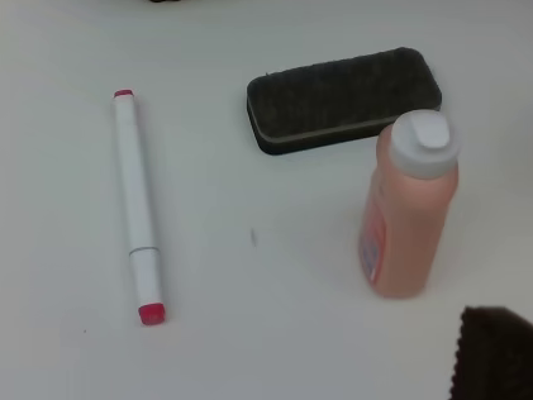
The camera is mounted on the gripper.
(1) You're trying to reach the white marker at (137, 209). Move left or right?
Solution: left
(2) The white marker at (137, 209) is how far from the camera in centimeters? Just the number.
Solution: 41.5
